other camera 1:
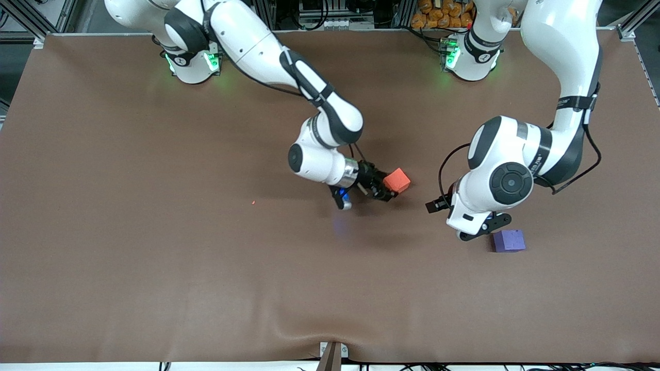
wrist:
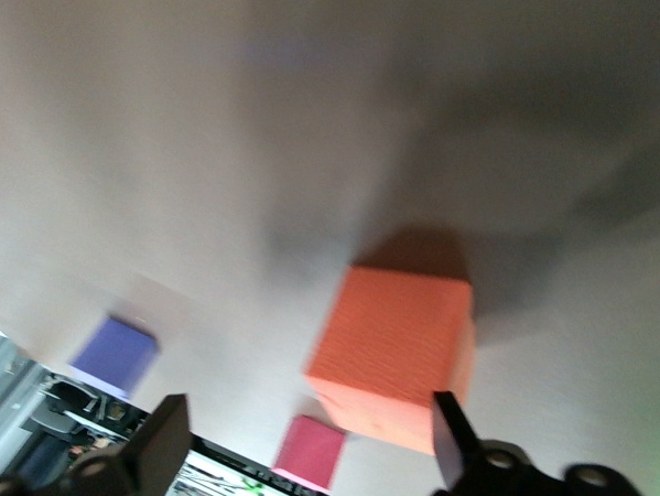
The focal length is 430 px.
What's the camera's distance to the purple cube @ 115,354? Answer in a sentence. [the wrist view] It's about 44.8 centimetres away.
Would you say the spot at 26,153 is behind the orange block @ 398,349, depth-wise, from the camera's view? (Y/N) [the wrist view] Y.
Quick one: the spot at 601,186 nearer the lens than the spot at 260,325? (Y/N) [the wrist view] Y.
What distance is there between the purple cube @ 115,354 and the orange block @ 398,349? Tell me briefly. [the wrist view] About 38.1 centimetres apart.
